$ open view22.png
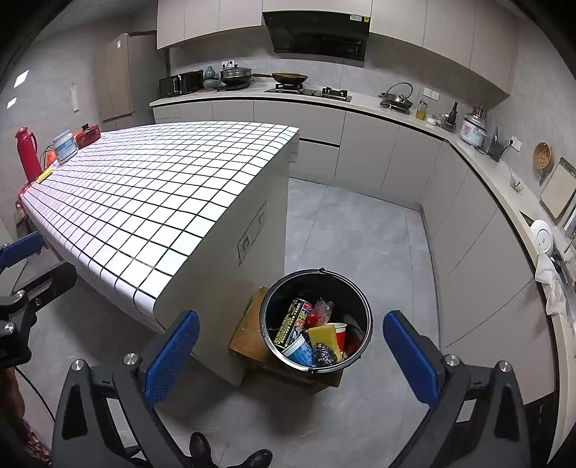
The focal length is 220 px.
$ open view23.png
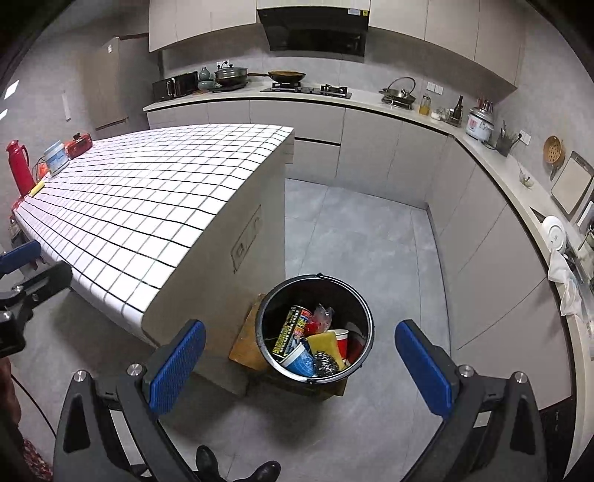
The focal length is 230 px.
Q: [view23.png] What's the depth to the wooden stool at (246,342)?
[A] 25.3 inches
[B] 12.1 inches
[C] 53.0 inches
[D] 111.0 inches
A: A
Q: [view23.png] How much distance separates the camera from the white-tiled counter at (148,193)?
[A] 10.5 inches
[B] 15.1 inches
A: B
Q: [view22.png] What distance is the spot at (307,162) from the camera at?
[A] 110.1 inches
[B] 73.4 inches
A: B
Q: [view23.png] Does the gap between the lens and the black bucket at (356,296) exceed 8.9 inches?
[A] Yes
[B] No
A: A
